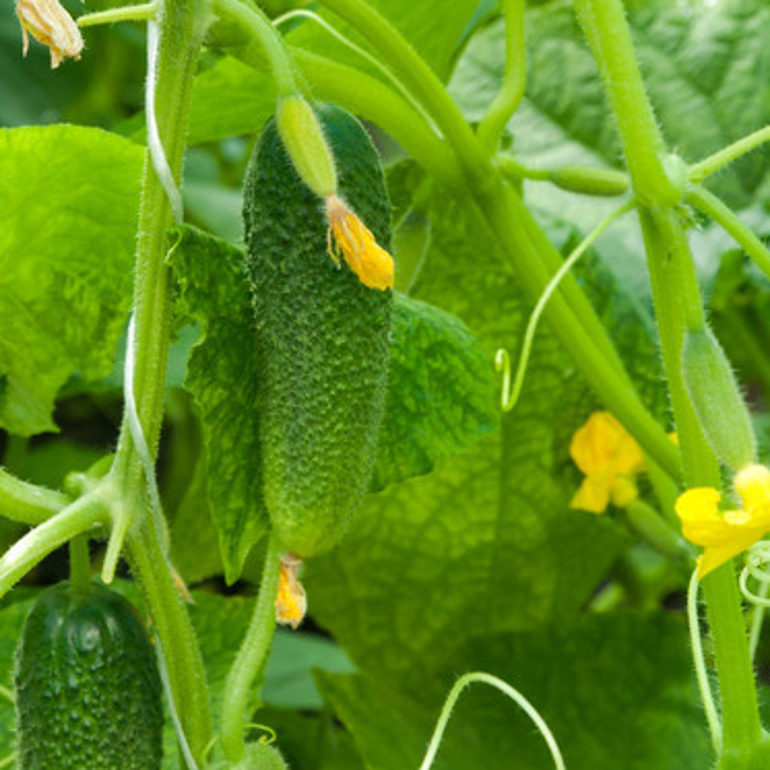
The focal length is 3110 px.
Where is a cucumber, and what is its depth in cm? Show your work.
Position in the image: (316, 337)
Edges: (321, 108), (321, 548)
Size in pixels = 548 - 108 = 440 px
Actual size ≈ 9.8 cm
Distance = focal length * actual size / size in pixels = 3110 * 9.8 / 440 = 69.3 cm
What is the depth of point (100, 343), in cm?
82.2
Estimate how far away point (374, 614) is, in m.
0.932
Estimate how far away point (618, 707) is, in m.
0.910
